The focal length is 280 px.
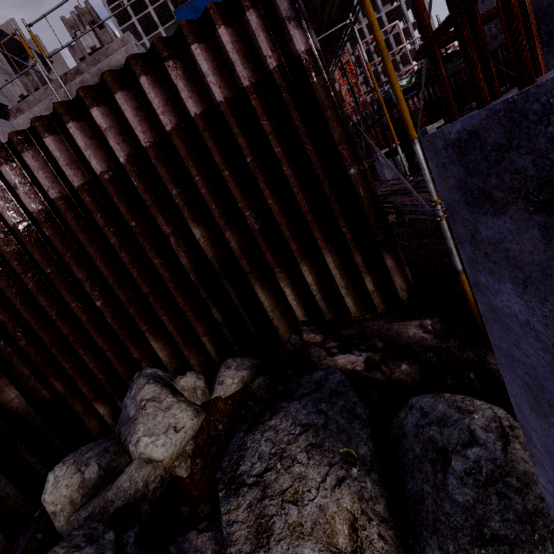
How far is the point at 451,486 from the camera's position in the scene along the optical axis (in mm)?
2293

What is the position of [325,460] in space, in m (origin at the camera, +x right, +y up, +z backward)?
(0.49, -1.85, -2.79)

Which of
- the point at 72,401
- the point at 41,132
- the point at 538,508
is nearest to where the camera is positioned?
the point at 538,508

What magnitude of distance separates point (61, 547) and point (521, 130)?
4355mm

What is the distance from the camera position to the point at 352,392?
3.60 meters

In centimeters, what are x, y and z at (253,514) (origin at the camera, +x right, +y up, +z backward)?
(-21, -208, -243)

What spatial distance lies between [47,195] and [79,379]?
12.7 feet

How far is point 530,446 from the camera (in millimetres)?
1386

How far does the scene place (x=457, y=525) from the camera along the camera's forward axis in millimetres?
2176

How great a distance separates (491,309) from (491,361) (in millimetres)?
3871

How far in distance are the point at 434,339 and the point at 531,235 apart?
3993 mm

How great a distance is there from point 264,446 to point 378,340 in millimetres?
2465

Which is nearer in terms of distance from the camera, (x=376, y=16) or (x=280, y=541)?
(x=280, y=541)

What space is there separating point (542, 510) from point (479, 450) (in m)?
0.47

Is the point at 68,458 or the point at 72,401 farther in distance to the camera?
the point at 72,401

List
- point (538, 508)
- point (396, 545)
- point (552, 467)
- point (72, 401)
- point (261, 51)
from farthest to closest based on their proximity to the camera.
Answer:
point (72, 401), point (261, 51), point (396, 545), point (538, 508), point (552, 467)

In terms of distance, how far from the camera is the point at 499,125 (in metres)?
0.71

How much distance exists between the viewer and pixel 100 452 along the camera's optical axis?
12.7ft

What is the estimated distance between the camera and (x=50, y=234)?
5.23 metres

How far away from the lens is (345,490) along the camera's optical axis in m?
2.49

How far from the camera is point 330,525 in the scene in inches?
88.4

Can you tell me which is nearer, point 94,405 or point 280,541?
point 280,541

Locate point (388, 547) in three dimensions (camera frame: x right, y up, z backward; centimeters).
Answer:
(94, -228, -233)
